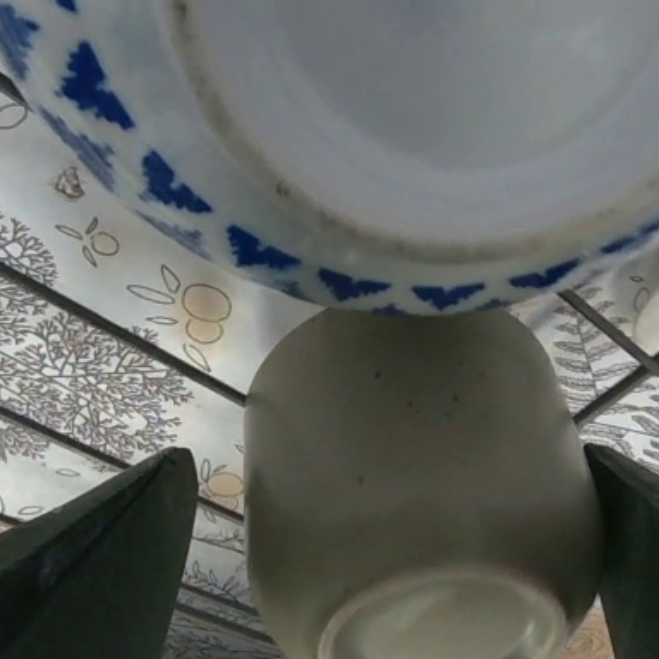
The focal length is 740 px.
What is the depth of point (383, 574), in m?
0.10
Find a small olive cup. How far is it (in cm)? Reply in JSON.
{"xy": [419, 512], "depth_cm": 10.1}
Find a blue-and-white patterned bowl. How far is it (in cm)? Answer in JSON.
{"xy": [429, 100], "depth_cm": 6.4}
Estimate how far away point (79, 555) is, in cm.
9.4
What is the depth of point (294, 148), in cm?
6.8
